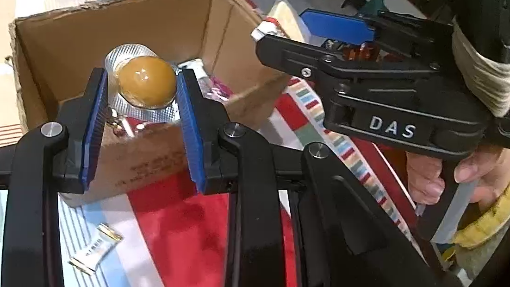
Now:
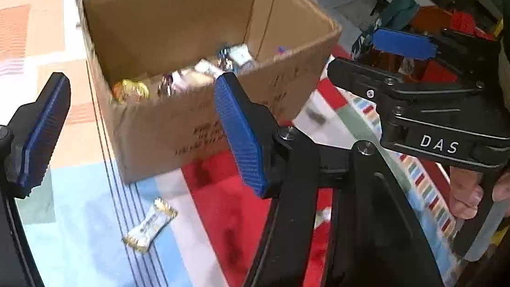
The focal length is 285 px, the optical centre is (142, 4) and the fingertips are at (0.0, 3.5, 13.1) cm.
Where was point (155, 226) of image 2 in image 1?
[100, 250]
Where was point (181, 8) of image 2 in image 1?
[126, 26]
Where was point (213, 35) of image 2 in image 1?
[165, 50]
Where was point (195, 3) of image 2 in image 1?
[142, 20]
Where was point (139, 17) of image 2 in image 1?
[79, 38]
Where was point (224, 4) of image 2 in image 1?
[176, 20]
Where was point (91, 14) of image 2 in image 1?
[26, 38]
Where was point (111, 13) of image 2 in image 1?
[49, 35]
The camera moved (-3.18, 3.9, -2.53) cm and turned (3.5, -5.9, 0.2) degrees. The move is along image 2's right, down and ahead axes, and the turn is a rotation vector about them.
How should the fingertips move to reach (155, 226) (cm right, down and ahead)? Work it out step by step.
In image 1: (100, 250)
Lens distortion: too large to triangulate
Depth ≈ 21.0 cm
Right of the camera ≈ 1.2 cm
Down from the camera ≈ 21.0 cm
Offset = (right, down, depth) − fingertips = (1.2, 21.0, 21.0) − (0.0, 3.5, 13.1) = (1.2, 17.5, 7.9) cm
Between the fingers? no
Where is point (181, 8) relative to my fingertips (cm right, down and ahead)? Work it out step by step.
In image 1: (126, 26)
Lens distortion: small
Without the rotation = (126, 26) rotated by (-3.5, 5.9, -0.2) degrees = (155, 44)
Disparity in y = 44 − 8 = 36 px
Pixels from centre = 44 − 4 = 40 px
Depth = (focal length × move down − pixels from centre × move ahead) / disparity = (285 × 3.9 − 40 × (-2.53)) / 36 = (1111.5 − (-101.2)) / 36 = 1212.7 / 36 = 33.7 cm
Right of the camera = (x − centre x) × depth / focal length = (181 − 142) × 33.7 / 285 = 4.6 cm
Down from the camera = (y − centre y) × depth / focal length = (8 − 4) × 33.7 / 285 = 0.5 cm
Offset = (right, down, depth) − fingertips = (4.6, 0.5, 33.7) − (0.0, 3.5, 13.1) = (4.6, -3.0, 20.6) cm
Between the fingers? no
